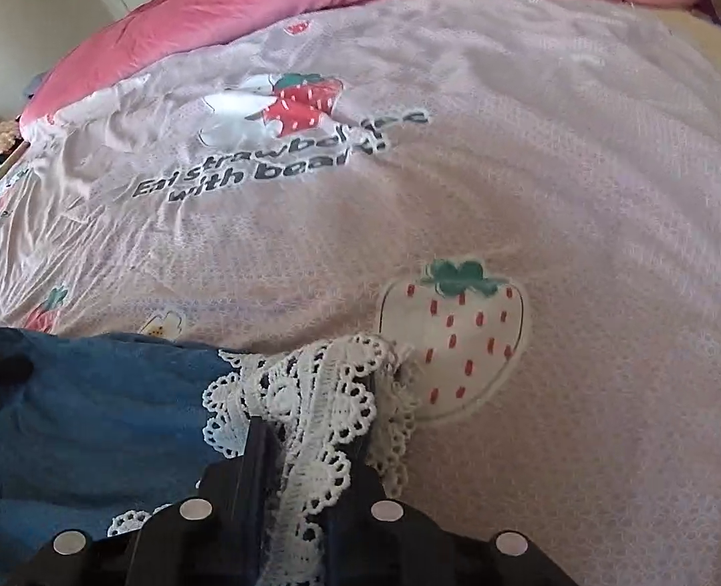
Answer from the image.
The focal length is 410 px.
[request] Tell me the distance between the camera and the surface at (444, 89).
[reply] Around 10.7 inches.
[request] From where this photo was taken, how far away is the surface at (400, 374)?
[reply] The camera is 5.7 inches from the surface at (400, 374).
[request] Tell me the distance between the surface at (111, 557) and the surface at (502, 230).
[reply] 7.3 inches
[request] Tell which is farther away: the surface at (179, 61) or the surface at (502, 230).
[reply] the surface at (179, 61)
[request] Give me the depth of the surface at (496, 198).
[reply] Approximately 7.6 inches.
